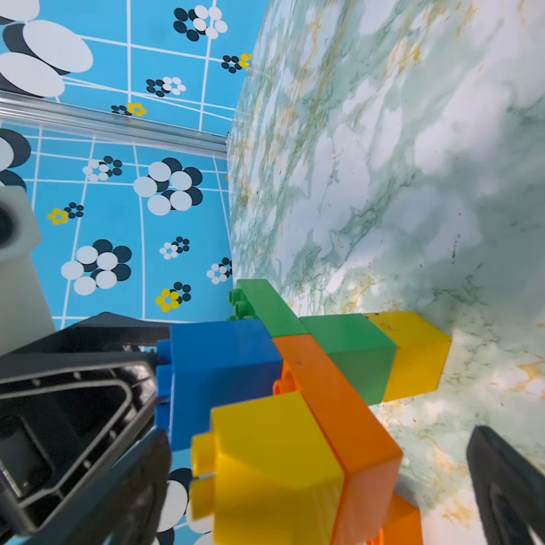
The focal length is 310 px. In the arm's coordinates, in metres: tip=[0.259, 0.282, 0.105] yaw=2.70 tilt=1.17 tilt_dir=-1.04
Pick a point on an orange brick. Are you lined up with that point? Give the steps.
Orange brick: at (334, 397)
Where the gripper would land if lowered vertically: (313, 445)
Gap right in the image ≈ -0.002 m
Gap up in the image ≈ 0.013 m
Image right, in the arm's axes = (cos(yaw), sin(yaw)) = (cos(2.70), sin(2.70)) = (-0.904, 0.427)
Image up, in the arm's axes = (-sin(yaw), cos(yaw)) = (-0.427, -0.904)
Move = gap right · image right + gap up · image up = -0.002 · (-0.904, 0.427) + 0.013 · (-0.427, -0.904) = (-0.004, -0.013) m
Goal = tip + move = (0.259, 0.282) + (-0.004, -0.013) = (0.255, 0.269) m
Length of the move = √((-0.004)² + (-0.013)²) = 0.014 m
Lined up (within 0.02 m)? 0.014 < 0.02, so yes
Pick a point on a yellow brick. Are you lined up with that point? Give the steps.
Yellow brick: at (267, 444)
Where the gripper would land if lowered vertically: (313, 445)
Gap right in the image ≈ 0.007 m (measured parallel to the ground, though from here the point appears left of the landing spot)
Gap up in the image ≈ 0.006 m
Image right, in the arm's axes = (cos(yaw), sin(yaw)) = (cos(2.70), sin(2.70)) = (-0.904, 0.427)
Image up, in the arm's axes = (-sin(yaw), cos(yaw)) = (-0.427, -0.904)
Move = gap right · image right + gap up · image up = 0.007 · (-0.904, 0.427) + 0.006 · (-0.427, -0.904) = (-0.009, -0.002) m
Goal = tip + move = (0.259, 0.282) + (-0.009, -0.002) = (0.250, 0.280) m
Length of the move = √((-0.009)² + (-0.002)²) = 0.009 m
Lined up (within 0.02 m)? 0.009 < 0.02, so yes
